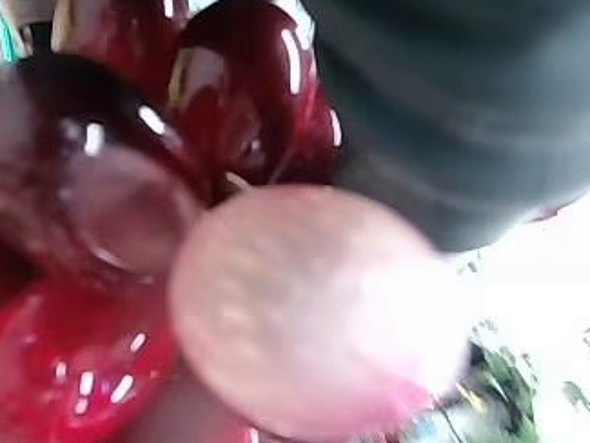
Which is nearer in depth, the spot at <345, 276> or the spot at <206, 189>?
the spot at <345, 276>

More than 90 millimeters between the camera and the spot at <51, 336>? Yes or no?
no

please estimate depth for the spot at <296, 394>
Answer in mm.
65 millimeters

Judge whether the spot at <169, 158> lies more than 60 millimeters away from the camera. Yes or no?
yes

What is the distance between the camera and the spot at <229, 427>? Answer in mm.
85 millimeters

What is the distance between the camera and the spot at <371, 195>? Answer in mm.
79 millimeters

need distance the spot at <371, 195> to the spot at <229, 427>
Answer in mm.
41 millimeters

